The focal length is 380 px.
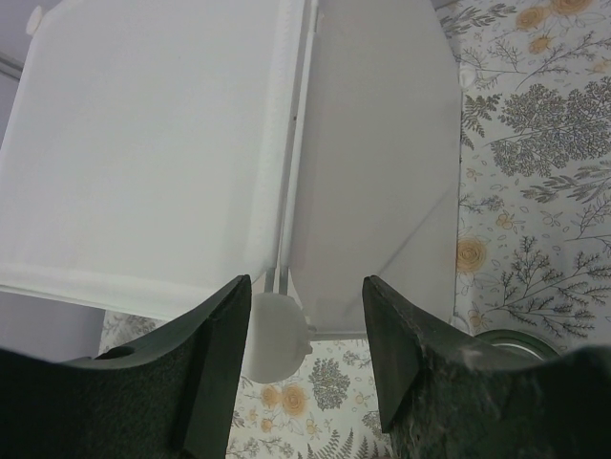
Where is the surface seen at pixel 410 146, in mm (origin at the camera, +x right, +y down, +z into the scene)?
(82, -70, 300)

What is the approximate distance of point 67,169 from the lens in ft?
1.014

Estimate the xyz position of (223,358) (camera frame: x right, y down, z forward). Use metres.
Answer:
(-0.023, 0.034, 0.102)

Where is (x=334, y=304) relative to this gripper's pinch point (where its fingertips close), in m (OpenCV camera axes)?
(0.014, 0.019, 0.050)

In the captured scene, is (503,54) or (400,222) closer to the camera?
(400,222)

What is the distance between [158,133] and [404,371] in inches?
8.65

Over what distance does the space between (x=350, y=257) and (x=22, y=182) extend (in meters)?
0.343

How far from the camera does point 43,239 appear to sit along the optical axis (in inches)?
12.23

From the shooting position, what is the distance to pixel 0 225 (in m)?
0.371

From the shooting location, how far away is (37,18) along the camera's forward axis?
1.385ft

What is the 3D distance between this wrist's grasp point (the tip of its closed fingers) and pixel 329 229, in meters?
0.055

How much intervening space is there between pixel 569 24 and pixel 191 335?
0.510m

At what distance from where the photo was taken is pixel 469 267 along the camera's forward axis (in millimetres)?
407

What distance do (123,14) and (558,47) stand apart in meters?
0.439

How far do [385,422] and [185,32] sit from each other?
257mm

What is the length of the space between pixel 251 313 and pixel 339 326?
65 millimetres

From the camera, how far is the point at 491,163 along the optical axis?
1.369ft

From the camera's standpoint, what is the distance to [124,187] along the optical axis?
0.831 feet

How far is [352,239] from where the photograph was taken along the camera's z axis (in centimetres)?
21.9

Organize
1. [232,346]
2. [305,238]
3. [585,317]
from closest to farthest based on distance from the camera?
[232,346] → [305,238] → [585,317]

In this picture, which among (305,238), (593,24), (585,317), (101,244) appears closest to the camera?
(305,238)

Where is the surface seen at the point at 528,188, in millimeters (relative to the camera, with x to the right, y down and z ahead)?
(232, -47, 391)

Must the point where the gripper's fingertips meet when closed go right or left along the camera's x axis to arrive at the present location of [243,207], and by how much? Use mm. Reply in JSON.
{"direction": "left", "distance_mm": 31}

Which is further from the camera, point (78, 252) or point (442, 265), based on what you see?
point (442, 265)

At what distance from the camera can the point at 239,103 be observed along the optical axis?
20.1cm

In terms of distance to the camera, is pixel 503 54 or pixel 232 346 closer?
pixel 232 346

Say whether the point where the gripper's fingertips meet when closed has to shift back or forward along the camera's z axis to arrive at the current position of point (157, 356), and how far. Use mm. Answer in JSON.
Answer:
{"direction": "back", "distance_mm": 80}
